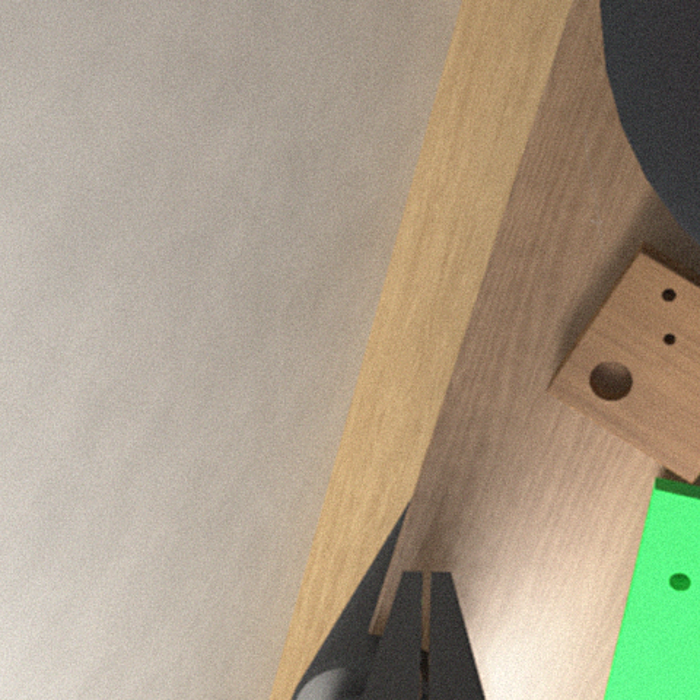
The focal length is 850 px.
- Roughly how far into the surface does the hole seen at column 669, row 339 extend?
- 6 millimetres
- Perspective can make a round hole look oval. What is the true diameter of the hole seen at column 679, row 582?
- 9 millimetres
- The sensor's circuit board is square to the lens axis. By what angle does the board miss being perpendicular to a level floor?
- 62°
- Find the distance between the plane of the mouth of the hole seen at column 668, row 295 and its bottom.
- 9 millimetres
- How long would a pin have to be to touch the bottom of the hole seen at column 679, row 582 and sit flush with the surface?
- 9 millimetres
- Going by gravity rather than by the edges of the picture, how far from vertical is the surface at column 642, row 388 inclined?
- 90°
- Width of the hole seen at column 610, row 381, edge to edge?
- 16 millimetres
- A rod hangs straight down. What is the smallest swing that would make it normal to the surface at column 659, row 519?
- 0°
